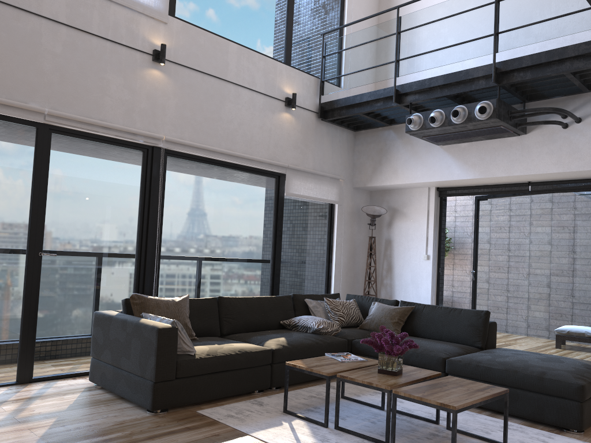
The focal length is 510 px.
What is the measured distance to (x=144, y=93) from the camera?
464 centimetres

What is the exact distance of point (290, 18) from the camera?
6042 millimetres

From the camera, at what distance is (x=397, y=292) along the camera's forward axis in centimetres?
666

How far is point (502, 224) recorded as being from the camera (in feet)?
21.4

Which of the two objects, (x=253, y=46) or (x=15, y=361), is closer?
(x=15, y=361)

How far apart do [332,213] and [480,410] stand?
129 inches

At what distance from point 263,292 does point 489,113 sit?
2991 millimetres

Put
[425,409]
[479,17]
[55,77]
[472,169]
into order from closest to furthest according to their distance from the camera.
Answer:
[425,409], [55,77], [479,17], [472,169]

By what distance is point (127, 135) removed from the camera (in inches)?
178

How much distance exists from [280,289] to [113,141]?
2.53 m

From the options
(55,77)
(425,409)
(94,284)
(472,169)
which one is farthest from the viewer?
(472,169)

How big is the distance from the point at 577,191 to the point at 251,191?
3427mm

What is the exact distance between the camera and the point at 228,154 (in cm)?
528

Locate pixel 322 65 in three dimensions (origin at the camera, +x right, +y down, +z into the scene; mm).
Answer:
(338, -2023, 6312)

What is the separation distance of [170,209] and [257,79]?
5.86 ft

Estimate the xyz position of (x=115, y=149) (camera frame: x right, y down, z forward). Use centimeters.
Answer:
(-159, -71, 454)

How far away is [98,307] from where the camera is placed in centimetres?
442

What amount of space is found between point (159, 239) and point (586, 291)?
450 cm

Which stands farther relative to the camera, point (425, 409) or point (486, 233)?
point (486, 233)

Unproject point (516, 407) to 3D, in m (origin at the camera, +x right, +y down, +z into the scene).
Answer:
(1.60, 1.29, 3.70)

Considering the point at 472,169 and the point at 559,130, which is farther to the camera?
the point at 472,169

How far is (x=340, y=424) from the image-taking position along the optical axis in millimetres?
3365

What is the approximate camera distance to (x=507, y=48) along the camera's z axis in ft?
15.4
